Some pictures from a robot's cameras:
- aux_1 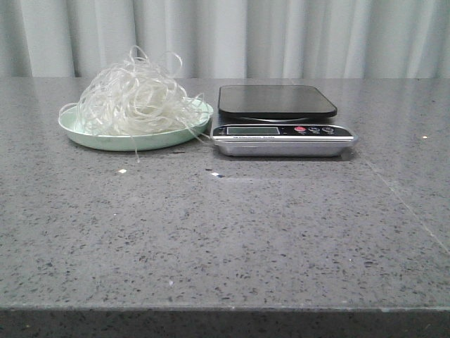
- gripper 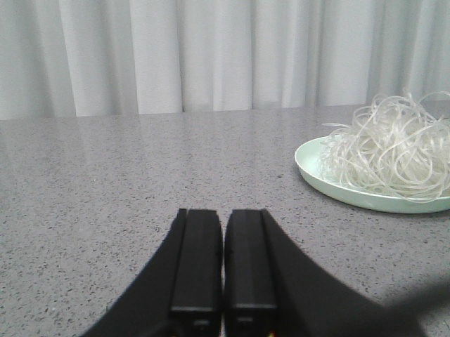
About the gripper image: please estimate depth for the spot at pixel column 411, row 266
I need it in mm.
244mm
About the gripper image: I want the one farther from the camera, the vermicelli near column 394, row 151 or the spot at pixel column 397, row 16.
the spot at pixel column 397, row 16
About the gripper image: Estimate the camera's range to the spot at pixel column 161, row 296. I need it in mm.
71mm
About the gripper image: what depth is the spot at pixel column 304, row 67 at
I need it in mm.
714mm
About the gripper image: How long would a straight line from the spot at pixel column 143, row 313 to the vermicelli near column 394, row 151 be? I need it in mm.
300mm
